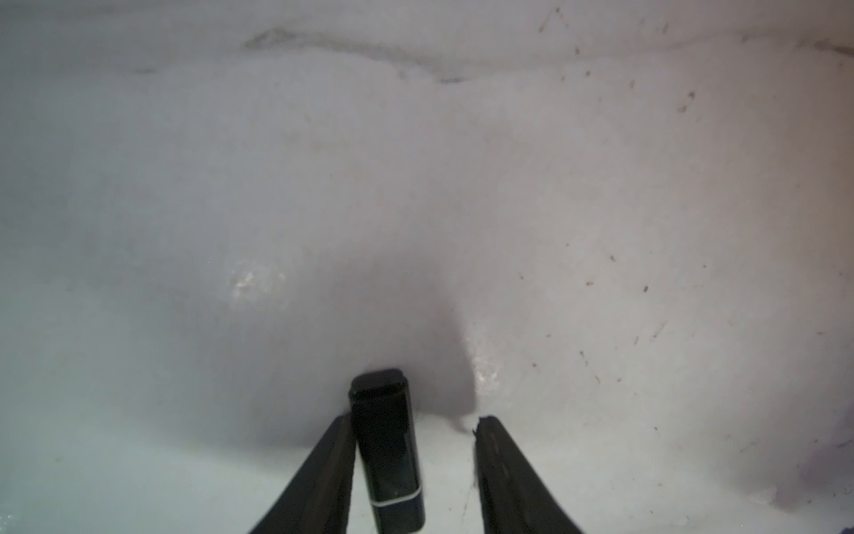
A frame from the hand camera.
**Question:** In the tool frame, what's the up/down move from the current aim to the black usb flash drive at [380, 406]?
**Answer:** Up 0.017 metres.

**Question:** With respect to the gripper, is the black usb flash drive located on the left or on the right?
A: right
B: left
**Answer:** B

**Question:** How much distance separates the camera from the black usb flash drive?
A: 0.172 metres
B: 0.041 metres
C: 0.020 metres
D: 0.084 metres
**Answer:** D

